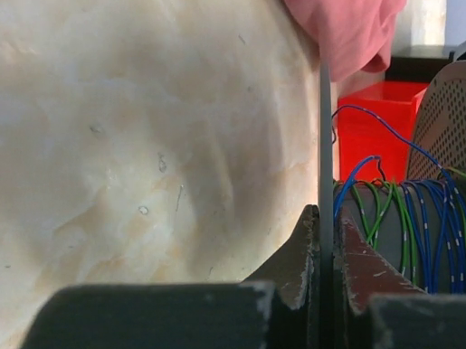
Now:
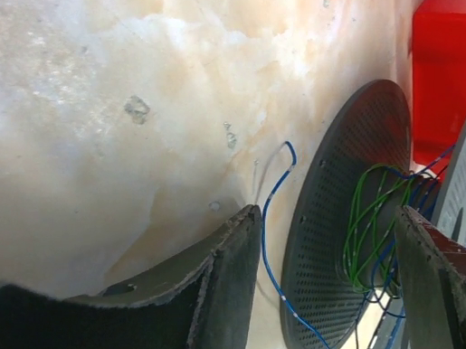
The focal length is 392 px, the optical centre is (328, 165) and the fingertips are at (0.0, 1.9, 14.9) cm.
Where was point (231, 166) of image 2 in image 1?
[159, 184]
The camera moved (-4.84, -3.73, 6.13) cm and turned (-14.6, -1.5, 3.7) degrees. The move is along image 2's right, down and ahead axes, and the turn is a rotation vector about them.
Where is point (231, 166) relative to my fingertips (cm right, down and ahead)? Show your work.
Match in image 1: (159, 184)
Lens distortion: small
Without the rotation = (159, 184) rotated by (14.6, 1.5, -3.7) degrees = (167, 94)
Parallax in y = 94 - 166 = -72 px
Pixels from centre = 94 - 165 = -71 px
Depth = (focal length * move down - pixels from centre * move ahead) / parallax = (392 * (-3.73) - (-71) * 6.13) / (-72) = (-1462.16 - (-435.23)) / (-72) = -1026.93 / (-72) = 14.3 cm
Right of the camera = (x - centre x) * depth / focal length = (231 - 328) * 14.3 / 392 = -3.5 cm
Down from the camera = (y - centre y) * depth / focal length = (166 - 165) * 14.3 / 392 = 0.0 cm
From the fingertips = (right, down, depth) - fingertips = (-3.5, 0.0, 14.3) - (0.0, 1.9, 14.9) = (-3.5, -1.9, -0.6) cm
Between the fingers? maybe
